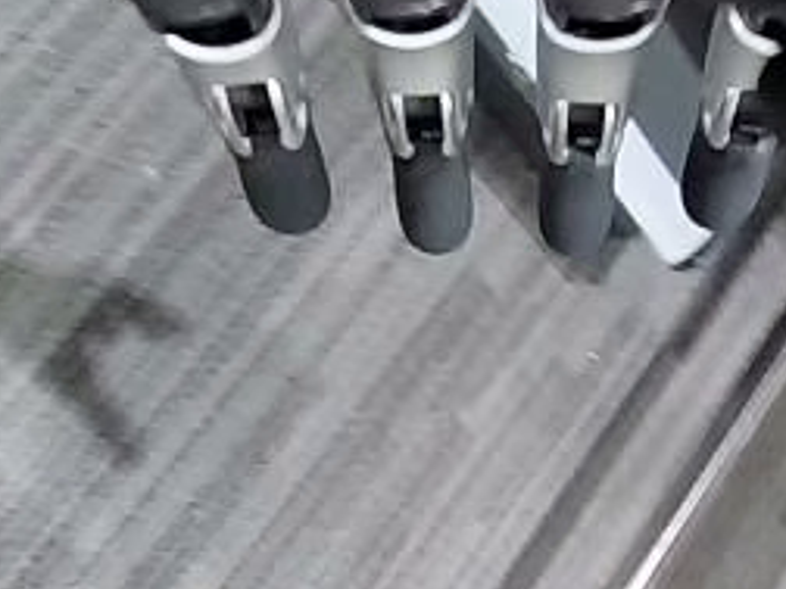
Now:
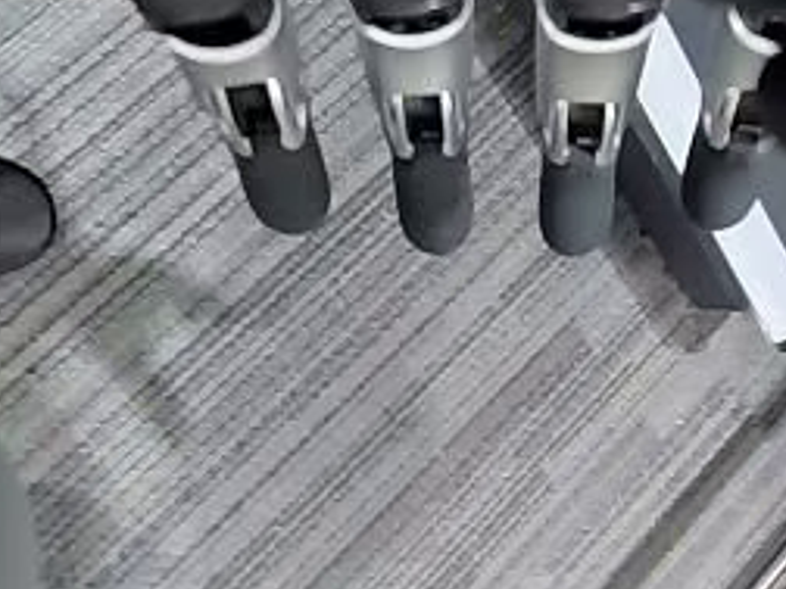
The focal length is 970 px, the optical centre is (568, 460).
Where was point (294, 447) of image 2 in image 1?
[200, 427]
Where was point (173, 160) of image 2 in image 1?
[24, 143]
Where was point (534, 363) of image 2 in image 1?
[438, 314]
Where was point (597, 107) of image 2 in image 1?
on the gripper
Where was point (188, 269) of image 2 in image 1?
[57, 255]
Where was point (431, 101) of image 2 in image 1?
on the gripper
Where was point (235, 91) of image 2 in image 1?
on the gripper
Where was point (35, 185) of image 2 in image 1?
out of view
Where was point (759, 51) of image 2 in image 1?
on the gripper
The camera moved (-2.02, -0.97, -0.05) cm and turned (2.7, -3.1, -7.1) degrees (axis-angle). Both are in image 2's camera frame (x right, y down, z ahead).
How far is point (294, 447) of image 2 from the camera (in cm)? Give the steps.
In image 1: (200, 427)
Lens distortion: small
With the camera's turn undone = (200, 427) rotated by (-2.7, 3.1, 7.1) degrees = (263, 432)
Disparity in x = 263 − 294 = -31 px
Pixels from centre = 263 − 568 = -305 px
Depth = (focal length × move right − pixels from centre × move ahead) ÷ disparity = (970 × (-2.02) − (-305) × (-0.05)) ÷ (-31) = (-1959.4 − 15.25) ÷ (-31) = -1974.65 ÷ (-31) = 63.7 cm
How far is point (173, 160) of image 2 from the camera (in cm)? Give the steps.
In image 1: (24, 143)
Lens distortion: small
With the camera's turn undone = (24, 143) rotated by (-2.7, 3.1, 7.1) degrees = (137, 142)
Disparity in x = 137 − 173 = -36 px
Pixels from centre = 137 − 568 = -431 px
Depth = (focal length × move right − pixels from centre × move ahead) ÷ disparity = (970 × (-2.02) − (-431) × (-0.05)) ÷ (-36) = (-1959.4 − 21.55) ÷ (-36) = -1980.95 ÷ (-36) = 55.0 cm
